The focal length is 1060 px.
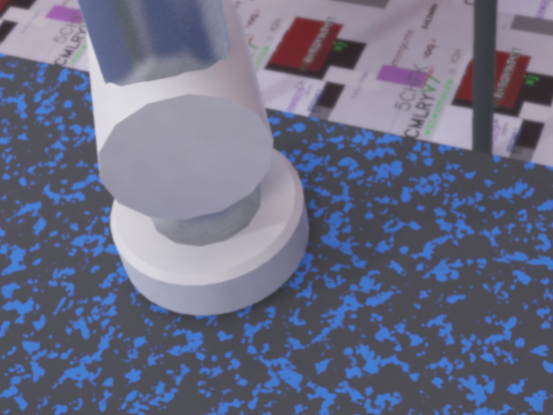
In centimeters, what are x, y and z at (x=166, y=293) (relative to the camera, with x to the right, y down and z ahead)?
(-5.7, 4.5, 55.0)

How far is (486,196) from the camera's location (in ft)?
1.93

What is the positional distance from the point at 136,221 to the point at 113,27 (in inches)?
5.91

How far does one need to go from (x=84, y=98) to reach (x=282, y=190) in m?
0.19

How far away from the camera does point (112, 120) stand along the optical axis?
1.508 feet

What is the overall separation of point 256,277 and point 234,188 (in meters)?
0.06

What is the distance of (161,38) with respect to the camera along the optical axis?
1.449 feet

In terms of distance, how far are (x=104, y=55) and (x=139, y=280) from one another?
0.472 feet

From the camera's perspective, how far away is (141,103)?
1.483ft

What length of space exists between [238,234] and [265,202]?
0.079 feet

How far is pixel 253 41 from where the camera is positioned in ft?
5.57

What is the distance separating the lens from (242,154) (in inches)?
19.05

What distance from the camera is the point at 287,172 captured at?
22.54 inches

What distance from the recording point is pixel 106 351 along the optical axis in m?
0.56

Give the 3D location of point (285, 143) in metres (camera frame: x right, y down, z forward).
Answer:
(0.005, -0.038, 0.635)

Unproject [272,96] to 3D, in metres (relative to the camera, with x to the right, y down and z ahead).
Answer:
(-0.005, -0.169, 1.611)

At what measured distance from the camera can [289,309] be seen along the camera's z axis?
55.8 centimetres
